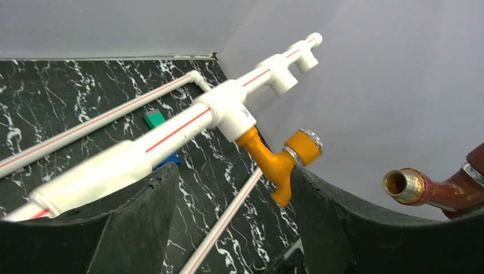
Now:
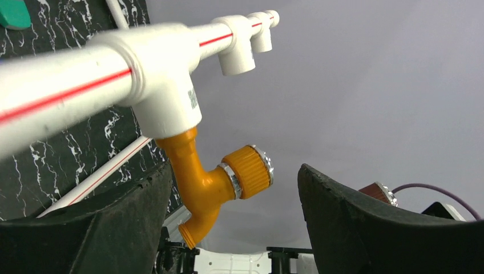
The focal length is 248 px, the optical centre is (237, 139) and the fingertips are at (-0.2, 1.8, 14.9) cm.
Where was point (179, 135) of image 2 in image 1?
[245, 133]
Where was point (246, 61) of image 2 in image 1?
[286, 81]
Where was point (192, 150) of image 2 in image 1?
[257, 142]
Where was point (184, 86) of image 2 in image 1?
[238, 108]
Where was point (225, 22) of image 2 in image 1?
[262, 64]
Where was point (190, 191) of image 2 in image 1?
[268, 171]
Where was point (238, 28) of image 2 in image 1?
[272, 64]
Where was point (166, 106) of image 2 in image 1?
[232, 121]
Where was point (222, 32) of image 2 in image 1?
[260, 71]
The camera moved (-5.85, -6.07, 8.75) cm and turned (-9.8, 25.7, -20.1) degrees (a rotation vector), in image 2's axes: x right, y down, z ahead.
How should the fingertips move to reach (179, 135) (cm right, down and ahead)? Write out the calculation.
In image 1: (245, 133)
Lens distortion: small
Corrected for the turn = (245, 133) rotated by (9.8, -25.7, 20.1) degrees = (139, 70)
Parallax in y = 70 - 135 = -65 px
Pixels from centre = 70 - 139 = -69 px
Depth = (focal length * move down - pixels from centre * move ahead) / parallax = (248 * (-6.07) - (-69) * 8.75) / (-65) = (-1505.36 - (-603.75)) / (-65) = -901.61 / (-65) = 13.9 cm
Right of the camera = (x - centre x) * depth / focal length = (179 - 237) * 13.9 / 248 = -3.3 cm
Down from the camera = (y - centre y) * depth / focal length = (135 - 139) * 13.9 / 248 = -0.2 cm
From the fingertips = (right, down, depth) - fingertips = (-3.3, -0.2, 13.9) - (-0.2, 1.8, 14.9) = (-3.1, -2.0, -1.0) cm
Between the fingers? no
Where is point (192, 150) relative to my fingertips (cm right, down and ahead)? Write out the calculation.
In image 1: (257, 142)
Lens distortion: small
Corrected for the turn = (257, 142) rotated by (9.8, -25.7, 20.1) degrees = (149, 85)
Parallax in y = 85 - 150 = -65 px
Pixels from centre = 85 - 139 = -54 px
Depth = (focal length * move down - pixels from centre * move ahead) / parallax = (248 * (-6.07) - (-54) * 8.75) / (-65) = (-1505.36 - (-472.5)) / (-65) = -1032.86 / (-65) = 15.9 cm
Right of the camera = (x - centre x) * depth / focal length = (192 - 237) * 15.9 / 248 = -2.9 cm
Down from the camera = (y - centre y) * depth / focal length = (150 - 139) * 15.9 / 248 = 0.7 cm
From the fingertips = (right, down, depth) - fingertips = (-2.9, 0.7, 15.9) - (-0.2, 1.8, 14.9) = (-2.7, -1.1, 1.0) cm
Between the fingers? maybe
